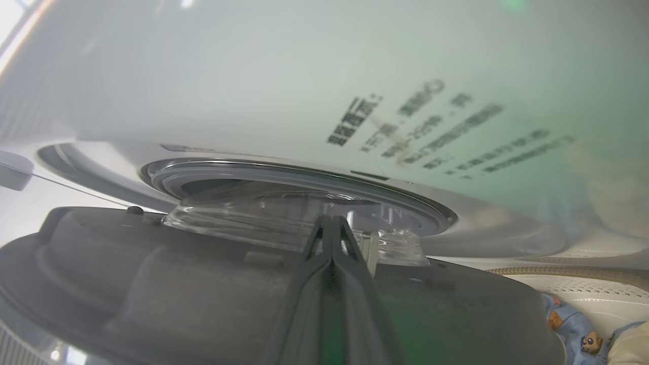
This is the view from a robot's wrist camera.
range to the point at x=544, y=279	0.335 m.
